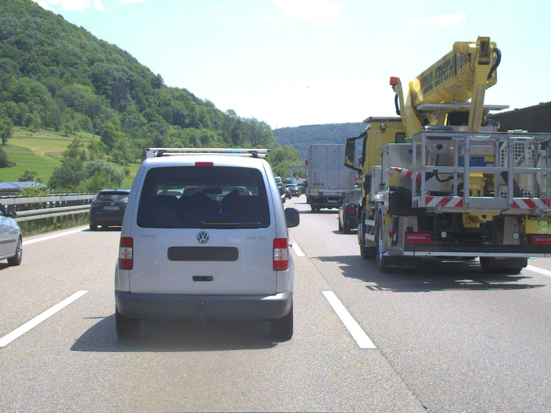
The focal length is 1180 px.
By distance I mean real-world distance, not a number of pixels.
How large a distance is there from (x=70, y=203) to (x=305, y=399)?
3773cm

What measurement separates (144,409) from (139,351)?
9.30ft

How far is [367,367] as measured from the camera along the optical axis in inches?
391

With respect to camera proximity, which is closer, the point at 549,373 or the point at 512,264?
the point at 549,373

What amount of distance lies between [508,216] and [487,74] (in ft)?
7.06

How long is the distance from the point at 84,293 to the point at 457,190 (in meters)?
6.94

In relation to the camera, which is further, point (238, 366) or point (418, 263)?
point (418, 263)

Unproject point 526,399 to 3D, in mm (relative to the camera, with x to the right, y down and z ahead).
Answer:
(1801, 1373, 8511)

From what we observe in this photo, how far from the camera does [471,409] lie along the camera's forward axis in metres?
8.13

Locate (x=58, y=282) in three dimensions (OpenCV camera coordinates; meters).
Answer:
(-3.34, 1.17, 18.10)

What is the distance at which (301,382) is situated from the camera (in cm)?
913

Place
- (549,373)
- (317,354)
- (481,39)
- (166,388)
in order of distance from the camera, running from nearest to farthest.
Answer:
(166,388)
(549,373)
(317,354)
(481,39)

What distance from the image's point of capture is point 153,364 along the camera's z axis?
33.3 ft

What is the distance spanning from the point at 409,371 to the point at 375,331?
8.49 ft

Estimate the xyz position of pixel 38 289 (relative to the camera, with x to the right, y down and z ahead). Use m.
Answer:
(-3.40, 1.19, 16.89)

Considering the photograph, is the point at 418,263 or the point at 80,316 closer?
the point at 80,316

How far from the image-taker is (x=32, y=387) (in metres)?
8.89

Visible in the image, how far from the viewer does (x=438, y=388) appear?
348 inches

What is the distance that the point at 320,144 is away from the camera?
216 ft

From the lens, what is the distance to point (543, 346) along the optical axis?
11.3 m

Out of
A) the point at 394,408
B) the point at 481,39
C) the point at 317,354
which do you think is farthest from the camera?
the point at 481,39

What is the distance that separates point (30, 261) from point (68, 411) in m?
15.5

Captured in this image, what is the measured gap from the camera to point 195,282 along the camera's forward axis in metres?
10.7
